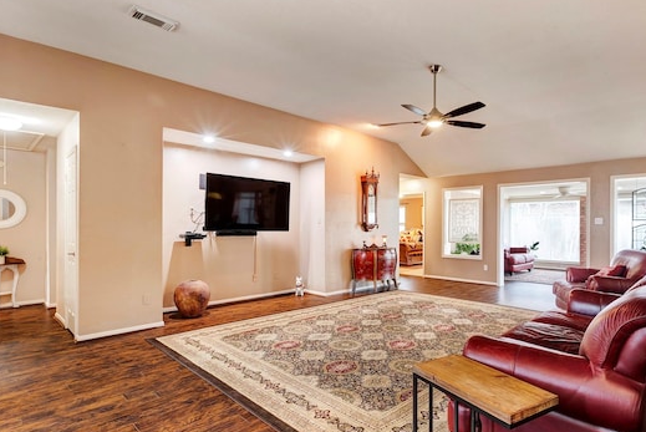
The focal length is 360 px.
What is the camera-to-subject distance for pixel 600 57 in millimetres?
3604

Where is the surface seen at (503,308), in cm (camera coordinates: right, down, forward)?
(275, 140, 519)

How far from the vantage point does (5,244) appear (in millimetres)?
5950

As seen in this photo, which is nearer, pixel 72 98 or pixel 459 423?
pixel 459 423

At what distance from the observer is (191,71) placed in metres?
4.50

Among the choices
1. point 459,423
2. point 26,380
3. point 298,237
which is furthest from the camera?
point 298,237

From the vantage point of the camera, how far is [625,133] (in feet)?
18.0

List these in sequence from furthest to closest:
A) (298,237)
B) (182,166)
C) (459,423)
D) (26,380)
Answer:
(298,237)
(182,166)
(26,380)
(459,423)

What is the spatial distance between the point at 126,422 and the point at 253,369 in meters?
1.02

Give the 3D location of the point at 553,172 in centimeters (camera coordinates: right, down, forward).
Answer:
(470, -88, 697)

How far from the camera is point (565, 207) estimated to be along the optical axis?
10772 mm

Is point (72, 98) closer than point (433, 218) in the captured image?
Yes

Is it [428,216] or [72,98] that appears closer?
[72,98]

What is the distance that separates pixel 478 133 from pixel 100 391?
21.8 ft

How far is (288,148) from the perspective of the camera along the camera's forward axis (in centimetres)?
598

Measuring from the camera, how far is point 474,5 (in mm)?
2881

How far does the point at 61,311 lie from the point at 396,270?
5343mm

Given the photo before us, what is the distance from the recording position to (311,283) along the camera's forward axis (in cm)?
670

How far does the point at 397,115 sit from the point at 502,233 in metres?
3.85

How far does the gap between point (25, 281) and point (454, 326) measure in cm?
659

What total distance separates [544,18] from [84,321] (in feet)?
17.8

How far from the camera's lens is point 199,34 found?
363 centimetres

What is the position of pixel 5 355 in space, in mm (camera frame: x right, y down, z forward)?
(-3047, 1357, 3681)
